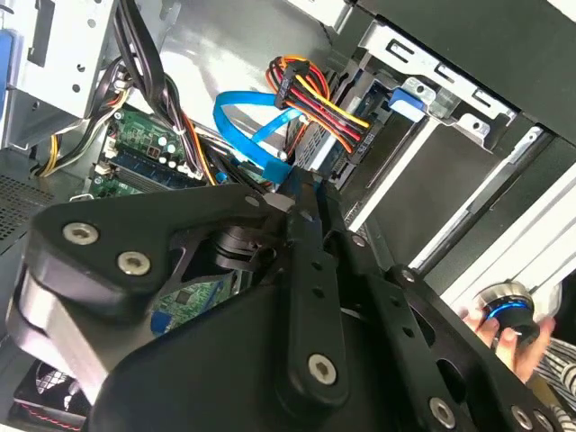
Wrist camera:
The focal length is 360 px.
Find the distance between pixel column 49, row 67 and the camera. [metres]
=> 0.159 metres
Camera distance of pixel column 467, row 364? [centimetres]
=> 9.4 centimetres
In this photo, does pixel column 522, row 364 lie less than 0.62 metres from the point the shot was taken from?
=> yes
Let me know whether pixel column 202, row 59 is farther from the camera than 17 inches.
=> no
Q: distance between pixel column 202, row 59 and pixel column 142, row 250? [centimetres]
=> 27.6 centimetres
